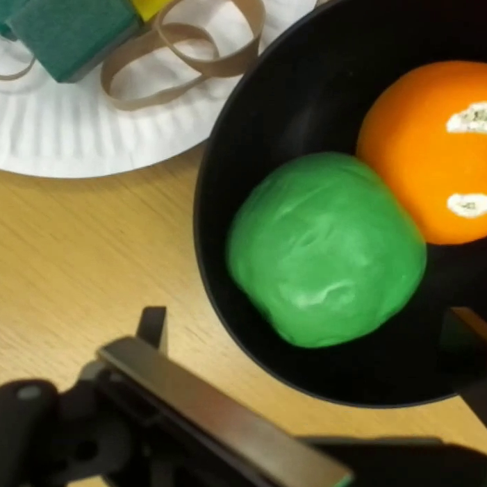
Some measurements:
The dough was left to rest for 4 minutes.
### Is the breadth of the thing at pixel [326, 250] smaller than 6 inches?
Yes.

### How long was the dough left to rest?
The dough was left to rest for 4 minutes.

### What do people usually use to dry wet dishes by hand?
A dish towel

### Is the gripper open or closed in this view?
It looks open

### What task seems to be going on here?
Handling objects in a bowl

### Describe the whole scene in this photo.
A black bowl on a light wooden table holds a smooth green lump and a round orange object with pale patches. A white paper plate at the upper left holds tan bands, a dark green block and a bit of something yellow. Dark gripper parts show along the bottom and right edges.

